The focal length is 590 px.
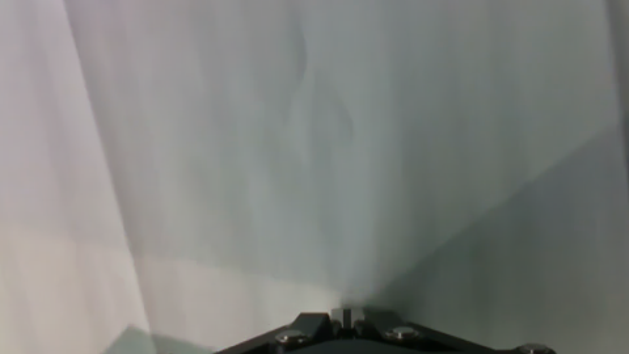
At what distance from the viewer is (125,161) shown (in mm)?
268

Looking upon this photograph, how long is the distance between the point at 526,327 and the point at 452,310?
0.03 m

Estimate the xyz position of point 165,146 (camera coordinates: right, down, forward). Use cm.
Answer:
(-6.4, -1.3, 26.2)

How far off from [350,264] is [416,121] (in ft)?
0.22

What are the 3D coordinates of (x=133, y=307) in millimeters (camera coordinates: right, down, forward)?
(-83, 60, 283)

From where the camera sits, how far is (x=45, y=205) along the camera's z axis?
28.1 centimetres

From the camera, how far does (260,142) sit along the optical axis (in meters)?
0.25

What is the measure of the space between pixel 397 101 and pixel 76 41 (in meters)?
0.14

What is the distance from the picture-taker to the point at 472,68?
22.6 cm

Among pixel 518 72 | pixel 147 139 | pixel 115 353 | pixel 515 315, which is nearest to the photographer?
pixel 518 72

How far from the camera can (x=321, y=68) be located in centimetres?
24.0

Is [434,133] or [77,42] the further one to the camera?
[77,42]

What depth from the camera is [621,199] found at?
0.22 m

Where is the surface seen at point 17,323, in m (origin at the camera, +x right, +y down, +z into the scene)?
(-0.142, 0.070, 0.299)

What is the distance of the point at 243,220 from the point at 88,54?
0.10m

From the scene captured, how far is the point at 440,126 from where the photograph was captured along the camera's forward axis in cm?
23.4

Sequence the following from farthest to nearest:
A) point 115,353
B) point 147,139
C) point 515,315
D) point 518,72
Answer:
point 115,353
point 147,139
point 515,315
point 518,72

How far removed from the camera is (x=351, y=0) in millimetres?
231

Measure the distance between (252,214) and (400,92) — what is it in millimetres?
83

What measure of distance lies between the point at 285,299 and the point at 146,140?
0.09 m

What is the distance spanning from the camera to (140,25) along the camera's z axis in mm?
253

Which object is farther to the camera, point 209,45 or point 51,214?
point 51,214
